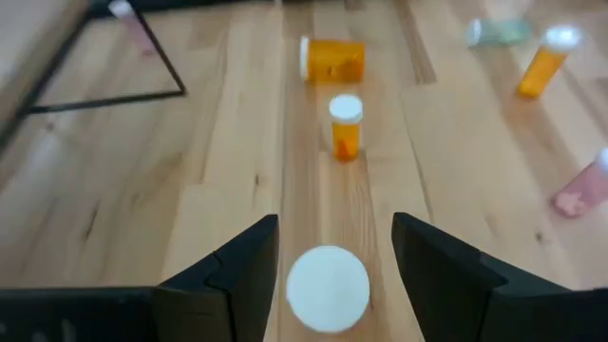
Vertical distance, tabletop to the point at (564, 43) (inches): 2.3
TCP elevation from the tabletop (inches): 5.4
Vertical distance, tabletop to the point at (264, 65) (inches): 0.0
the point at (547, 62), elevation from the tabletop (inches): 1.5
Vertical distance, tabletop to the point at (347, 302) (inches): 2.6
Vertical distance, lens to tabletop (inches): 9.5
